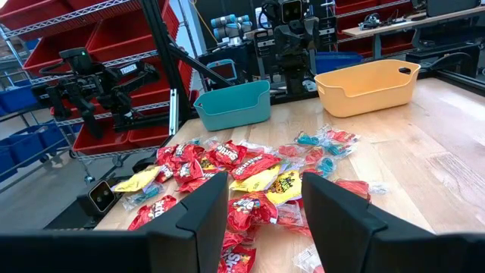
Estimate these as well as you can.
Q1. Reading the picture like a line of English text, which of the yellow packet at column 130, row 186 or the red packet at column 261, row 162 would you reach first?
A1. The yellow packet.

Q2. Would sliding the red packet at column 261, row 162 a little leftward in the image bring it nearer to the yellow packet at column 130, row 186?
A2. Yes.

